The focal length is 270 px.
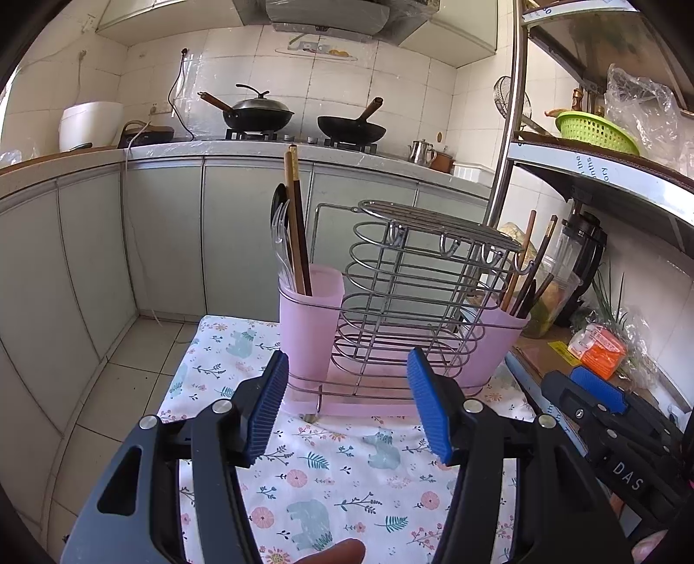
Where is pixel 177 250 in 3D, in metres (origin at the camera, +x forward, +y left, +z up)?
(0.874, 0.655, 0.138)

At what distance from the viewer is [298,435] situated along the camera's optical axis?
10.11 inches

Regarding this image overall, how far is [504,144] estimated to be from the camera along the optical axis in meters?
0.458

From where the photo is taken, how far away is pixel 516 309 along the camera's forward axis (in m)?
0.252

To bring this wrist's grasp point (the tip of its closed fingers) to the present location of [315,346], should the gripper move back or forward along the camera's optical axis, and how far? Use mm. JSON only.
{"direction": "forward", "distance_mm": 105}

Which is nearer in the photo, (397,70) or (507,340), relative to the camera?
(507,340)

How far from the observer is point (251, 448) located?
6.5 centimetres

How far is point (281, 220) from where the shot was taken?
21.3 centimetres

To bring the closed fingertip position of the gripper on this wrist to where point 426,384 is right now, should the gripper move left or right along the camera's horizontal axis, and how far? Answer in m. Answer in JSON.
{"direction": "right", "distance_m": 0.031}

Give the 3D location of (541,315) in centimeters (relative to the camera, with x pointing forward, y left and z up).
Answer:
(45.0, -40.8, -6.1)

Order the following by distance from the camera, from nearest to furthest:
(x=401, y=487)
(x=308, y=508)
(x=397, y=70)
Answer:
(x=308, y=508) < (x=401, y=487) < (x=397, y=70)

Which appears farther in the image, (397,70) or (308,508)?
(397,70)

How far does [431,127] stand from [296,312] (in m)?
1.560

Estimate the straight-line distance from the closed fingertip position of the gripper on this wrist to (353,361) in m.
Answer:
0.206

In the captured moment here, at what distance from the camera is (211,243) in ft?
2.926

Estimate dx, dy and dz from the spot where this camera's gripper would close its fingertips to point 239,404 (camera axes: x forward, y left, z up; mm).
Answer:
(-53, 35, -4)

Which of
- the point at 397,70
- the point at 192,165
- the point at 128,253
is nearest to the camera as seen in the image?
the point at 192,165

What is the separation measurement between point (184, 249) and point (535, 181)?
53.26 inches

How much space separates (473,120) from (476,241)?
1.349m

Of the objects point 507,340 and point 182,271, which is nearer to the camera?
point 507,340

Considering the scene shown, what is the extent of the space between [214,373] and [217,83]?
1.489 meters

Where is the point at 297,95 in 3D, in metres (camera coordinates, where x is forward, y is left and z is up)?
(1.134, 0.264, 1.012)

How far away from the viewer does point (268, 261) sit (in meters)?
0.971

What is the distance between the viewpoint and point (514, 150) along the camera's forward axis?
0.432m

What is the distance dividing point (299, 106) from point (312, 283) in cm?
134.2

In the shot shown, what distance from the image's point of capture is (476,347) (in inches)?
10.45

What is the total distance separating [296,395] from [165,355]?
901mm
